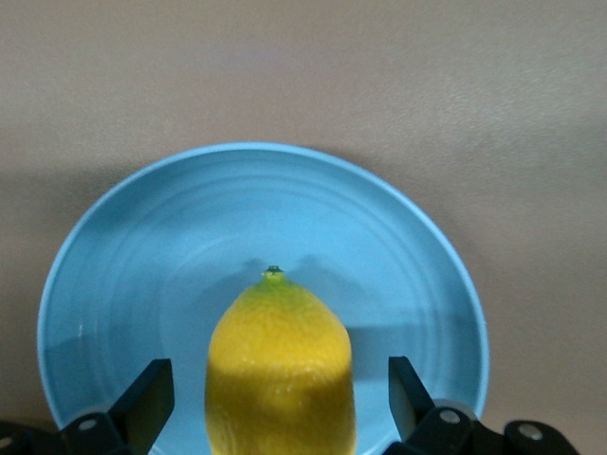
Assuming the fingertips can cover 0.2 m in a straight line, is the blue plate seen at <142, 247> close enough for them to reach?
yep

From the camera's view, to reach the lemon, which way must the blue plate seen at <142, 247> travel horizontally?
right

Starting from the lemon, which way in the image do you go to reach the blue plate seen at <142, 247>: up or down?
up

